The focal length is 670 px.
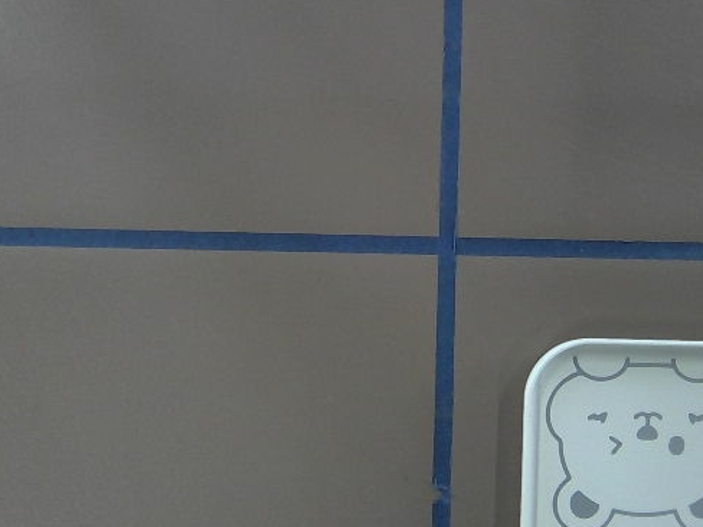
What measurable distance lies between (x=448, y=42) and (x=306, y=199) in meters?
0.115

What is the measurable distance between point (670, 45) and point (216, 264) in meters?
0.274

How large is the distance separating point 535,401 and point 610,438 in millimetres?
48

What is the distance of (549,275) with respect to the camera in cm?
36.3

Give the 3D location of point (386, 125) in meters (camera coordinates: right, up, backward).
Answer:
(0.019, 0.074, -0.361)

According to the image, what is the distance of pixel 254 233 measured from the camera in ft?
1.188

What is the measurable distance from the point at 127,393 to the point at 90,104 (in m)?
0.156

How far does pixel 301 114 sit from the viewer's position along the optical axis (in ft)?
1.182

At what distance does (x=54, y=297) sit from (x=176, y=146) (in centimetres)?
10.4

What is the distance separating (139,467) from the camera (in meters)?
0.364

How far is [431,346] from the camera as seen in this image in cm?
36.3

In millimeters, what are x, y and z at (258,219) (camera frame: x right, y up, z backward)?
(-50, 24, -362)

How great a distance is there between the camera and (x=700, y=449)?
0.363 metres

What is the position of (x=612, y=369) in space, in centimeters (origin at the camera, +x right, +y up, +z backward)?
(14.3, -5.8, -36.1)

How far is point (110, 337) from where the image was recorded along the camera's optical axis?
36.3cm

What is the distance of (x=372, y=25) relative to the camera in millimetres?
359

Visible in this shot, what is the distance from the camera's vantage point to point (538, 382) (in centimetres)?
35.7

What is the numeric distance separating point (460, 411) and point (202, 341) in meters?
0.144
